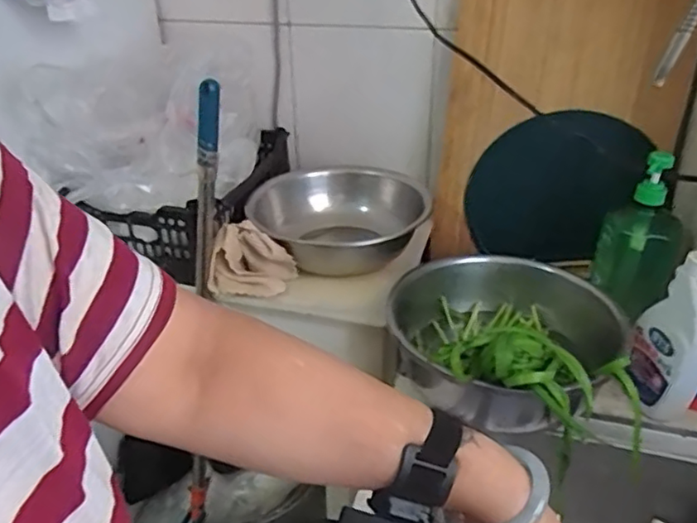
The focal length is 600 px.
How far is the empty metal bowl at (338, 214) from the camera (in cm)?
94.2
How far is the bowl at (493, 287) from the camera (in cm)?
75.5
